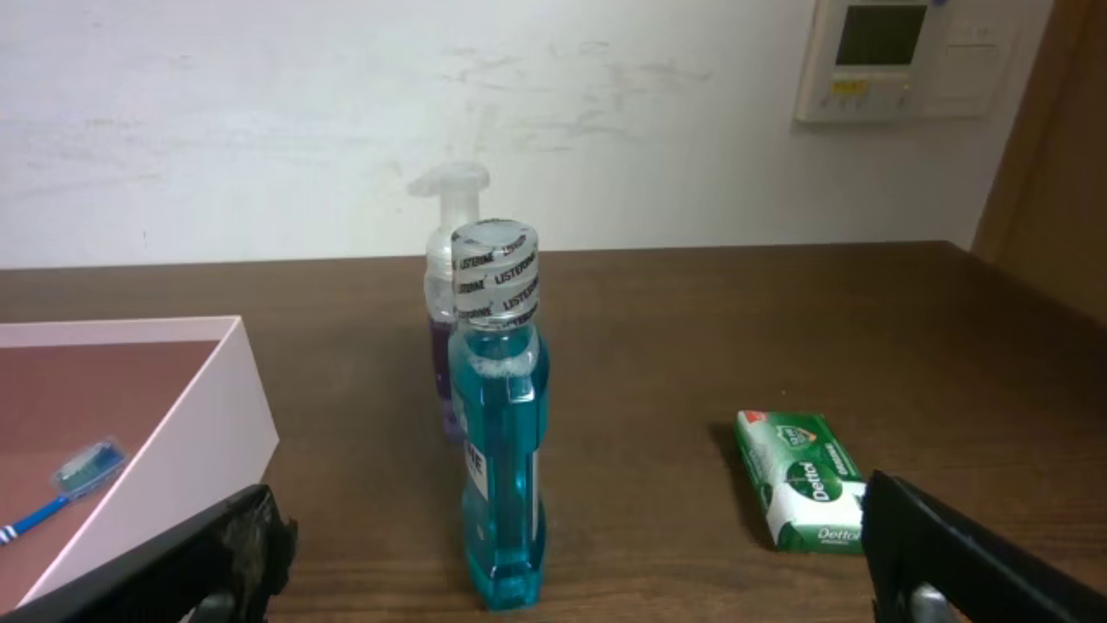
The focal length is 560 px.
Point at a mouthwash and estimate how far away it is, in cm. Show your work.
Position in the image: (497, 435)
Edges: (458, 417), (546, 410)
Size in pixels = √((546 − 458)² + (417 − 410)²) = 88 px
Real size ≈ 3.4 cm
Depth = focal length × real size ÷ size in pixels = 560 × 3.4 ÷ 88 = 21.6 cm
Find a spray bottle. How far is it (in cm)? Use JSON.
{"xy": [454, 187], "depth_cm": 58.8}
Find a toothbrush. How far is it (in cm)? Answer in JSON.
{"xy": [70, 471], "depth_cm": 31.0}
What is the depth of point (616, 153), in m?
0.60
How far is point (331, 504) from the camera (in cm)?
31.4
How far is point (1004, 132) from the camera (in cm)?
63.9
